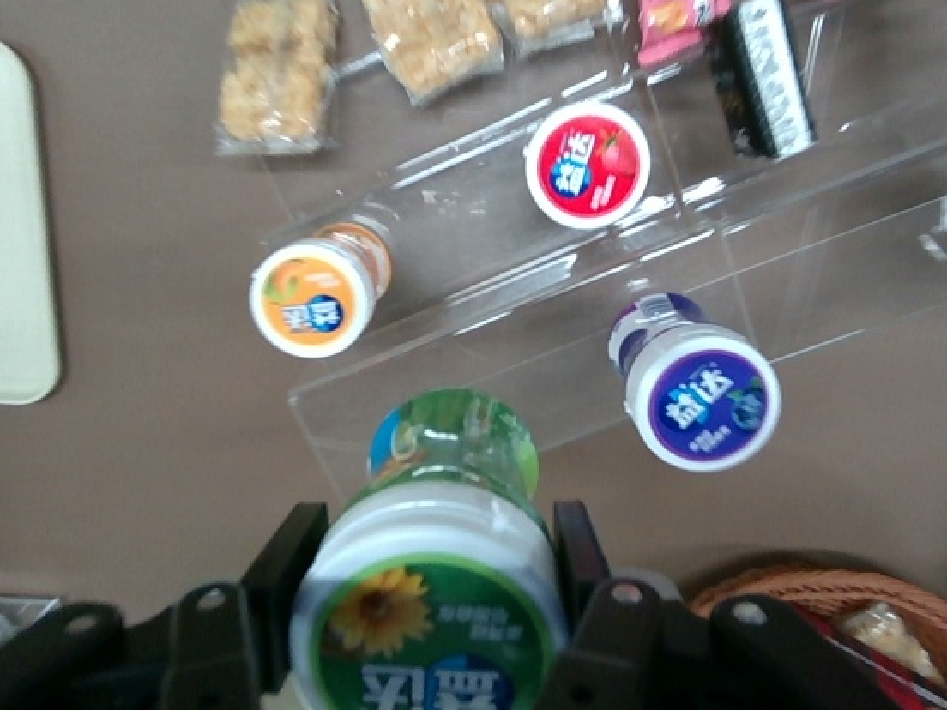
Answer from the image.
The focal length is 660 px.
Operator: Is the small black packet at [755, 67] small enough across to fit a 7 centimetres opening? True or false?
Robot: True.
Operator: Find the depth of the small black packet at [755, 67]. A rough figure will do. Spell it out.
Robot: Thirty centimetres.
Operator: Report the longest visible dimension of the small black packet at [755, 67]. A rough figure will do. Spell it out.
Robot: Seven centimetres.
